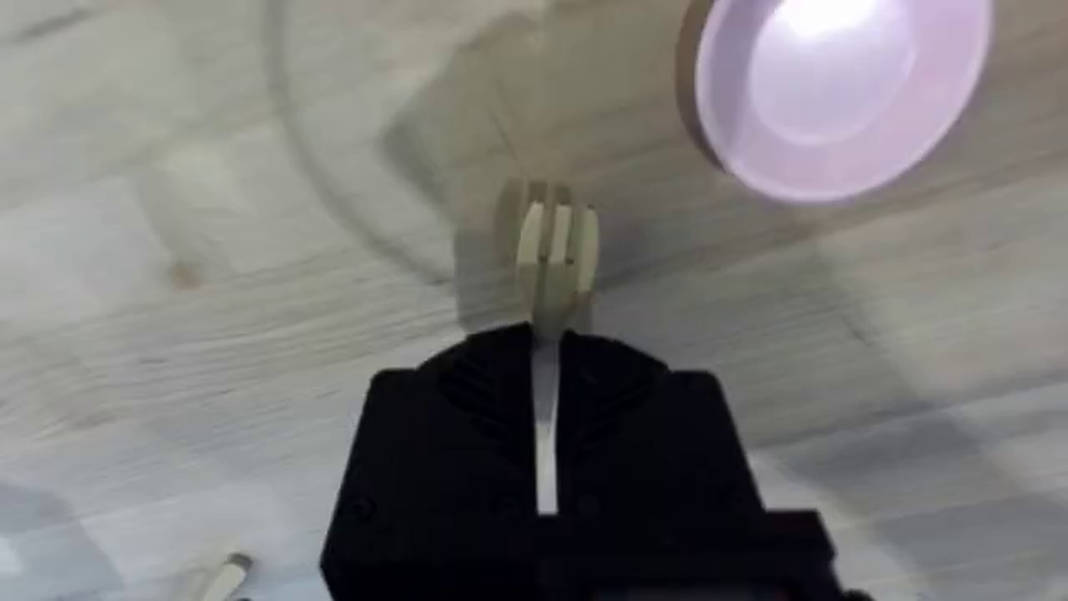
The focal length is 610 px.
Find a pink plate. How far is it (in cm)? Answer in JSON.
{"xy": [838, 87], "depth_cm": 18.0}
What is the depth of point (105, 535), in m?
0.289
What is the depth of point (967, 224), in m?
0.205
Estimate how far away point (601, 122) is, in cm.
19.2
